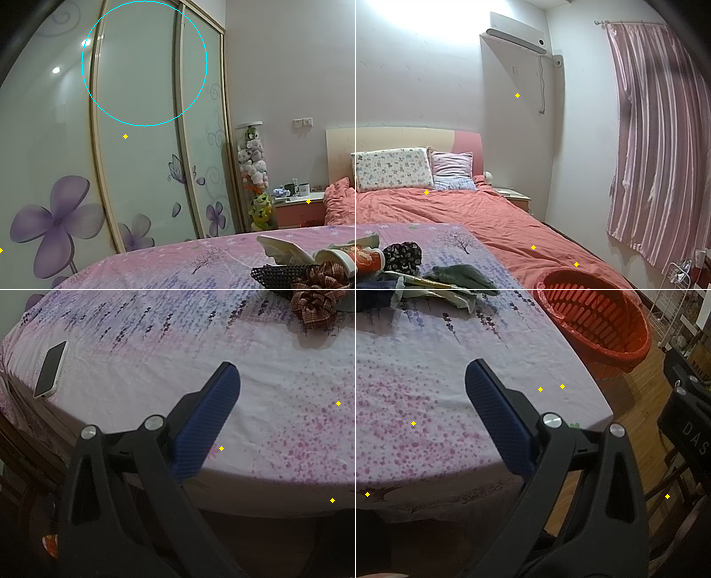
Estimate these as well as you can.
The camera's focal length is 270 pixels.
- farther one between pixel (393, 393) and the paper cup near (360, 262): paper cup near (360, 262)
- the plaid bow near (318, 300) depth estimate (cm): 33.0
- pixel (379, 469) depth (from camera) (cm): 18.1
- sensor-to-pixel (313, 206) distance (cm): 205.6
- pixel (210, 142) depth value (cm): 163.2
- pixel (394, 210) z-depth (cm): 167.0
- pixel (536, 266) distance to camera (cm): 96.6
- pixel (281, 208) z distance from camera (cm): 207.4
